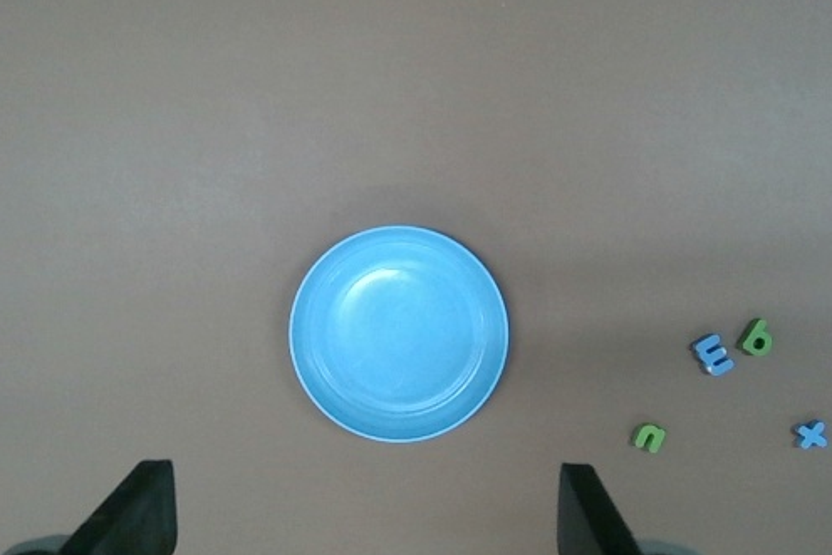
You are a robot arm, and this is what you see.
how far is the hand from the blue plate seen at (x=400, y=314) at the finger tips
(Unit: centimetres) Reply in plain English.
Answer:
Looks like 44.7 cm.
